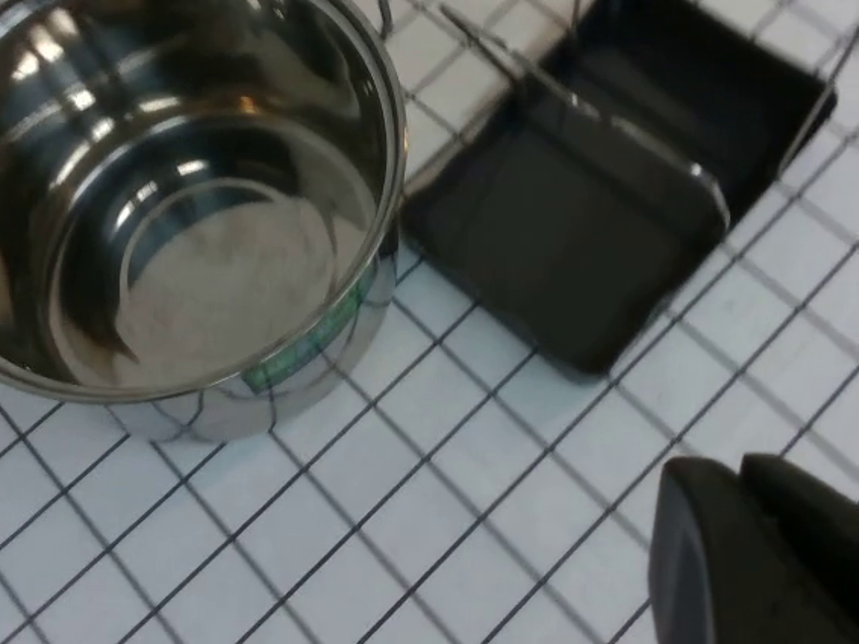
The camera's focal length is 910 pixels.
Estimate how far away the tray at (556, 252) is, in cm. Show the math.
True size ≈ 21.7 cm
Edges: (486, 308), (733, 29)
Size in pixels = √((733 - 486)² + (308 - 29)²) = 373 px
Depth = focal length × true size / size in pixels = 910 × 21.7 / 373 = 52.9 cm
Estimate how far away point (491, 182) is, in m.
0.53
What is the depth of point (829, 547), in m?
0.09
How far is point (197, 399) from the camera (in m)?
0.40
